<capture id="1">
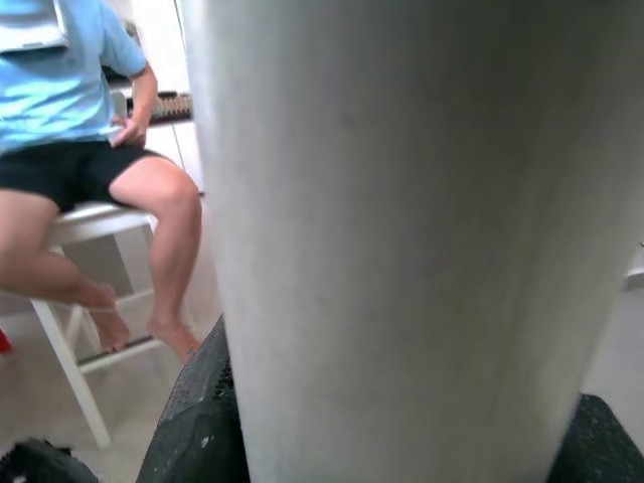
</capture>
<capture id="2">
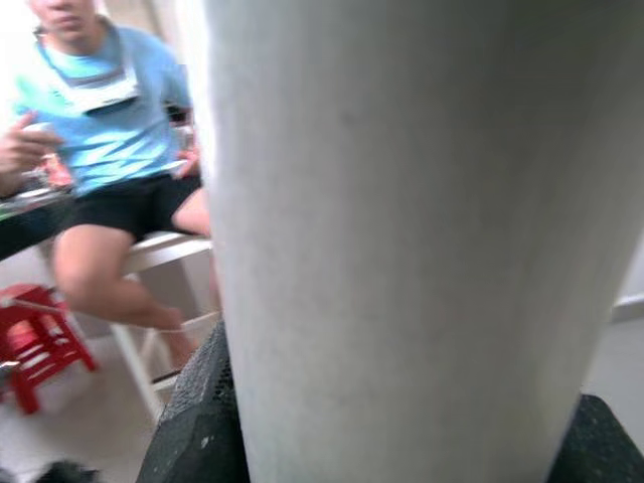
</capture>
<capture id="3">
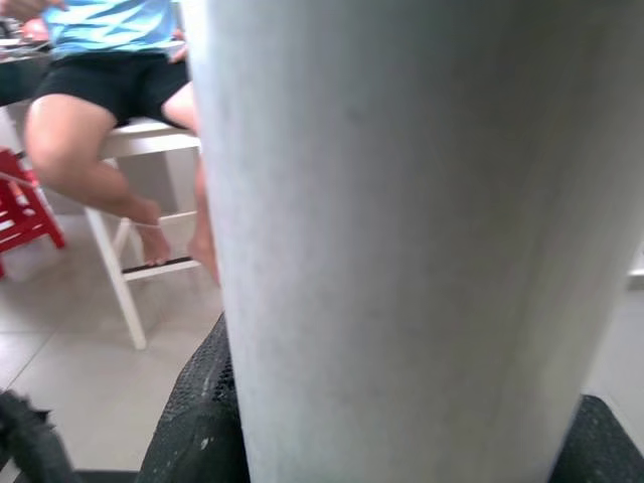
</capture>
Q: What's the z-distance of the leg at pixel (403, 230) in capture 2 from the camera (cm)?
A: 4.7
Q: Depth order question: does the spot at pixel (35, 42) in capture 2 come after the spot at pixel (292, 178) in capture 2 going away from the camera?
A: yep
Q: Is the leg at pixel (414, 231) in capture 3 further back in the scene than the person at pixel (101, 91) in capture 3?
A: nope
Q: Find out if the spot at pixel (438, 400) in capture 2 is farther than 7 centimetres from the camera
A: nope
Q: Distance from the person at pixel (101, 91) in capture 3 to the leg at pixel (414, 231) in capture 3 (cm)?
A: 105.0
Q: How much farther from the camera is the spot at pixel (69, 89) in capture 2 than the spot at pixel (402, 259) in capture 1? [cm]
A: 88.5
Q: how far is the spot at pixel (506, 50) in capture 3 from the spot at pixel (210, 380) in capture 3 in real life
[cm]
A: 6.1
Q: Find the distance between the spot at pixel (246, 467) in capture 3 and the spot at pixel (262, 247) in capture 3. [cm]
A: 3.7
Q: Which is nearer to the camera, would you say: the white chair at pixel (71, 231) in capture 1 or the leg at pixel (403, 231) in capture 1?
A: leg
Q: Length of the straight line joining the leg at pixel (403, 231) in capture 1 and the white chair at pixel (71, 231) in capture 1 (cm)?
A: 107.0
